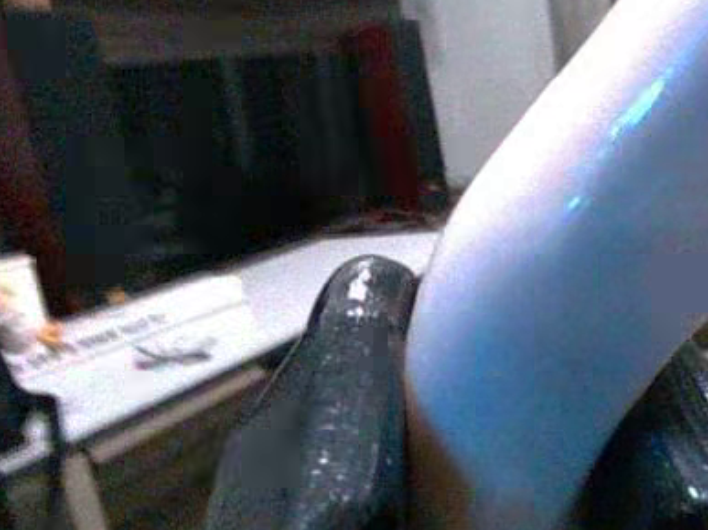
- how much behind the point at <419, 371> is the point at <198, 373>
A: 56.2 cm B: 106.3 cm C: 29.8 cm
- B
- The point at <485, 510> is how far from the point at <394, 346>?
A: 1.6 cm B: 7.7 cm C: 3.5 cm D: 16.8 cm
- A
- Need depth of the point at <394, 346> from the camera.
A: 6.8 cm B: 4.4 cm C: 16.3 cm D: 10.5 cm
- A
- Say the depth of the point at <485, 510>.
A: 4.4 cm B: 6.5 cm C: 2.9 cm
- B
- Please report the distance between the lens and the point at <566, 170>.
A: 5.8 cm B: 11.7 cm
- A
